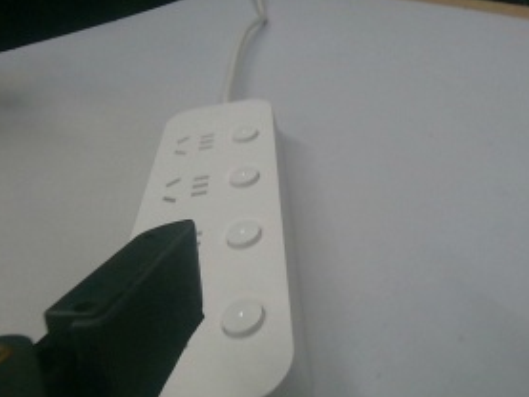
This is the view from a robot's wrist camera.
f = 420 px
Q1. Tell me the width of the switch button in the real world.
A1. 1.4 cm.

Q2. Can you tell how far the strip is from the camera?
[A] 36.7 cm
[B] 16.3 cm
[C] 24.5 cm
A2. [B]

